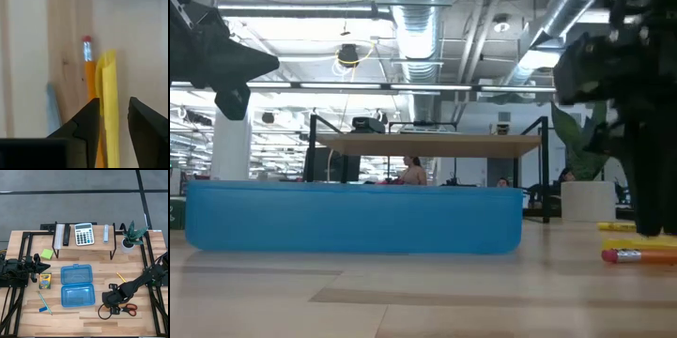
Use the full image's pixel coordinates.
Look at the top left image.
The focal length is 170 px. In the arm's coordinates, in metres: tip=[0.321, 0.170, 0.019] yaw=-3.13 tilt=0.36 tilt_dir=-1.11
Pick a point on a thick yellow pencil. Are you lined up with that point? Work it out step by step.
Thick yellow pencil: at (109, 101)
Spot straight below the gripper: (114, 101)
Error right in the picture ~ -0.004 m
Error up in the picture ~ 0.000 m
Picture right, in the arm's axes = (cos(yaw), sin(yaw)) = (cos(-3.13), sin(-3.13)) = (-1.000, -0.012)
Picture up, in the arm's axes = (-sin(yaw), cos(yaw)) = (0.012, -1.000)
Move = error right * picture right + error up * picture up = -0.004 * (-1.000, -0.012) + 0.000 * (0.012, -1.000) = (0.004, 0.000) m
Goal = tip + move = (0.321, 0.170) + (0.004, 0.000) = (0.325, 0.170) m
Length of the move = sqrt(0.004**2 + 0.000**2) = 0.004 m
Lined up (within 0.02 m)? 0.004 < 0.02, so yes
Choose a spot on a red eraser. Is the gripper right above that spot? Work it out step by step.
Red eraser: at (87, 39)
Spot straight below the gripper: (114, 101)
Error right in the picture ~ -0.022 m
Error up in the picture ~ 0.047 m
Picture right, in the arm's axes = (cos(yaw), sin(yaw)) = (cos(-3.13), sin(-3.13)) = (-1.000, -0.012)
Picture up, in the arm's axes = (-sin(yaw), cos(yaw)) = (0.012, -1.000)
Move = error right * picture right + error up * picture up = -0.022 * (-1.000, -0.012) + 0.047 * (0.012, -1.000) = (0.023, -0.047) m
Goal = tip + move = (0.321, 0.170) + (0.023, -0.047) = (0.344, 0.123) m
Length of the move = sqrt(0.023**2 + (-0.047)**2) = 0.052 m
Lined up (within 0.02 m)? 0.052 >= 0.02, so no
